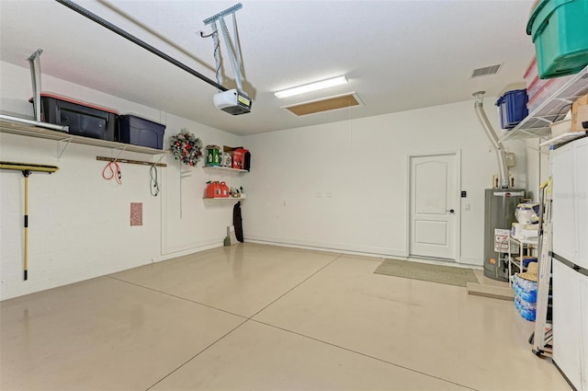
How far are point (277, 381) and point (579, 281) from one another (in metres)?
2.09

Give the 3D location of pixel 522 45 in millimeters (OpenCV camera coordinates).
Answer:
(2399, -1574, 2541)

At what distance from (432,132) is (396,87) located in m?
1.41

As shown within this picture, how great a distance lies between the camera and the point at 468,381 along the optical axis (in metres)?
1.67

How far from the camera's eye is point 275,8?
2031mm

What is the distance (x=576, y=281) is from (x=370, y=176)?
11.9ft

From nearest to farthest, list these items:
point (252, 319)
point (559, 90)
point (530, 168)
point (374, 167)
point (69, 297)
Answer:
point (559, 90)
point (252, 319)
point (69, 297)
point (530, 168)
point (374, 167)

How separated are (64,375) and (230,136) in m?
5.40

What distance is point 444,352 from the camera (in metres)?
1.98

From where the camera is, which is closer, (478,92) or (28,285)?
(28,285)

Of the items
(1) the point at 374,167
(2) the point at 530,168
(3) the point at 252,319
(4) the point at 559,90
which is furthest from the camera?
(1) the point at 374,167

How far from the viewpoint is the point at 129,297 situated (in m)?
3.02

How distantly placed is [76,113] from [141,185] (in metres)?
1.52

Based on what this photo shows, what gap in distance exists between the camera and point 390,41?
2.52 meters

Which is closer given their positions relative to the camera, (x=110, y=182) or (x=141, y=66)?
(x=141, y=66)

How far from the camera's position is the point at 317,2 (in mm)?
1979

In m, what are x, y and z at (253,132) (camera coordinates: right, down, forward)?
(-1.06, -1.64, 6.27)

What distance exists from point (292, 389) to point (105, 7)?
3.33 meters

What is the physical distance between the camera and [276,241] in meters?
6.21

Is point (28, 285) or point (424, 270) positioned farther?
point (424, 270)

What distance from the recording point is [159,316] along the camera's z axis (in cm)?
257

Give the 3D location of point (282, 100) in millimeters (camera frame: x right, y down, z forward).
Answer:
(-195, -1608, 4109)

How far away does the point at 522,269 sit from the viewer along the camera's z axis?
295 centimetres
